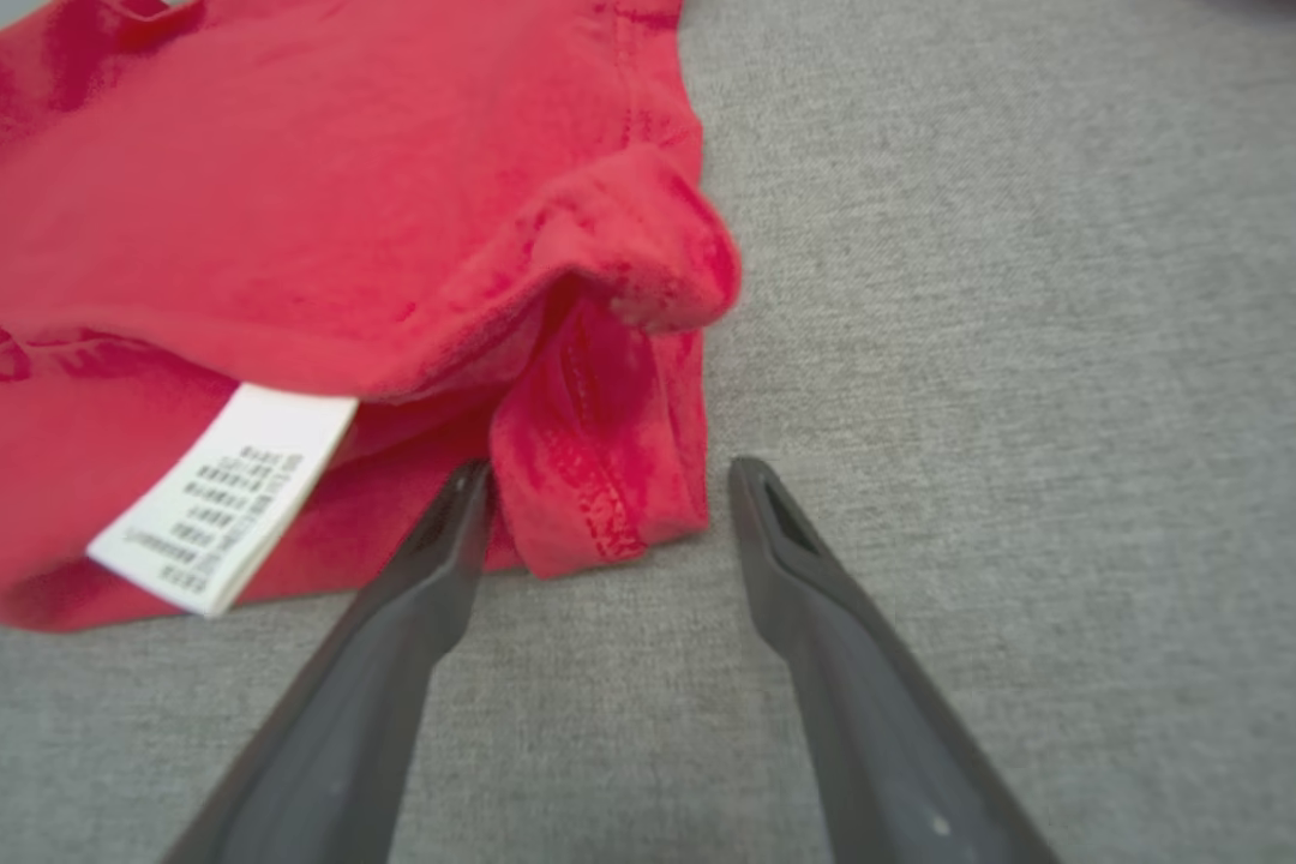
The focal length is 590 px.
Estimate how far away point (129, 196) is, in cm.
17.5
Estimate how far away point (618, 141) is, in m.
0.135
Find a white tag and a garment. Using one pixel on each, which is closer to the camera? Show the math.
White tag: pixel (190, 541), depth ≈ 7.4 cm
Garment: pixel (313, 196), depth ≈ 15.5 cm
Compare the depths: 7.4 < 15.5
Closer: white tag
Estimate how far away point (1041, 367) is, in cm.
10.2
